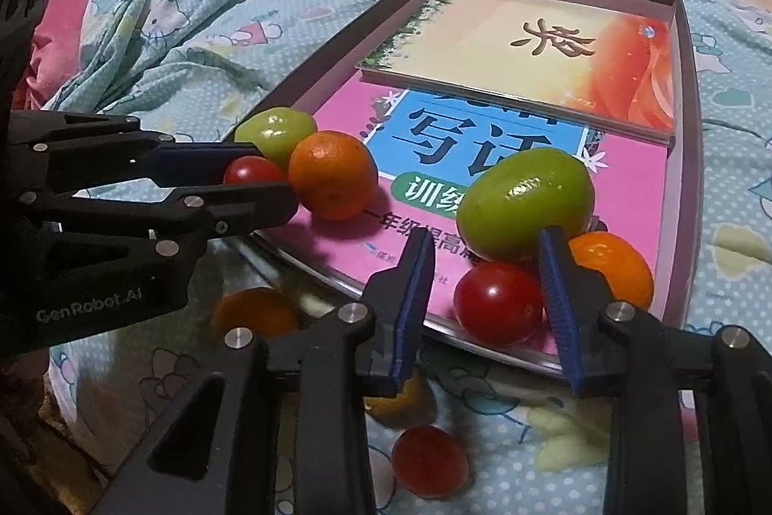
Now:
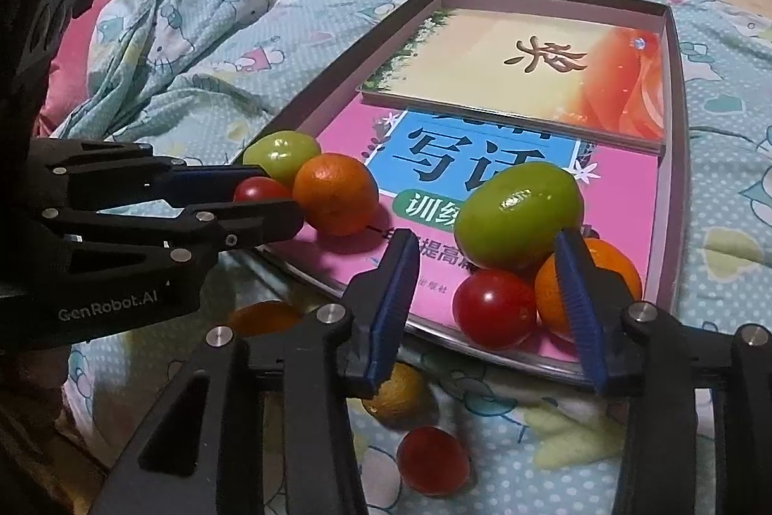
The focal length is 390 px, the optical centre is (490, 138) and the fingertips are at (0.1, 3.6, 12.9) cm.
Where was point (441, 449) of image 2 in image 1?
[437, 449]
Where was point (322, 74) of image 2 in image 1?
[321, 50]
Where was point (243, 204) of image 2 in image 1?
[234, 187]
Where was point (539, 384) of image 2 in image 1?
[544, 383]
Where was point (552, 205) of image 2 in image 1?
[560, 195]
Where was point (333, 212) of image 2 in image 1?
[331, 196]
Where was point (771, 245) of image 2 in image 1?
out of view
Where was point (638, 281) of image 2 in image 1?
[649, 277]
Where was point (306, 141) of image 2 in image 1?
[302, 118]
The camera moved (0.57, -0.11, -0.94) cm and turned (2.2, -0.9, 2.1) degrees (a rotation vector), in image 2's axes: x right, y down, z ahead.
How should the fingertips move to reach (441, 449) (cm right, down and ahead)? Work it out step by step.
In image 1: (437, 449)
Lens distortion: large, but it mostly cancels out here
Without the rotation = (437, 449) rotated by (-2.2, 0.9, -2.1) degrees = (454, 475)
Disparity in y = 475 - 449 = 26 px
Pixels from centre = 475 - 138 = 337 px
Depth = (focal length * move down - pixels from centre * move ahead) / disparity = (390 * (-0.11) - 337 * (-0.94)) / 26 = (-42.9 - (-316.78)) / 26 = 273.88 / 26 = 10.5 cm
Right of the camera ≈ -1.8 cm
Down from the camera ≈ 11.1 cm
From the fingertips = (right, down, depth) - fingertips = (-1.8, 11.1, 10.5) - (0.1, 3.6, 12.9) = (-1.9, 7.5, -2.4) cm
Between the fingers? no
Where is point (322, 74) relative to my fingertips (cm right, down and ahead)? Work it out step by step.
In image 1: (321, 50)
Lens distortion: too large to triangulate
Estimated depth ≈ 24.5 cm
Right of the camera ≈ -11.4 cm
Down from the camera ≈ -4.4 cm
From the fingertips = (right, down, depth) - fingertips = (-11.4, -4.4, 24.5) - (0.1, 3.6, 12.9) = (-11.5, -8.0, 11.6) cm
Between the fingers? no
